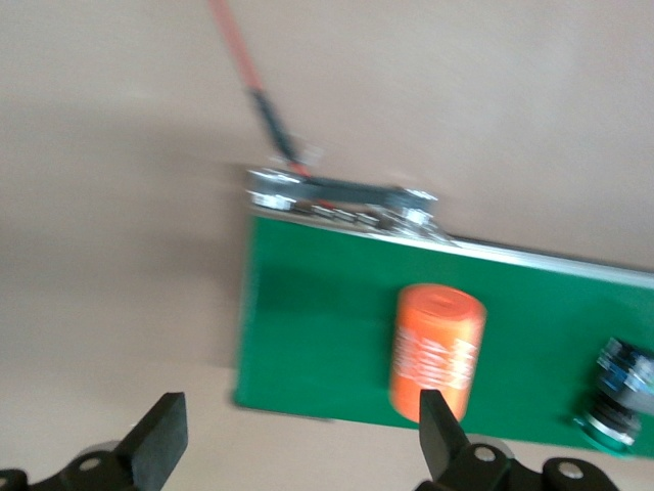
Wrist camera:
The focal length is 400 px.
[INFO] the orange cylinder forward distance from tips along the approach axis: 0.075 meters.
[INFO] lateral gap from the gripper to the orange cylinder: Right: 0.076 meters.
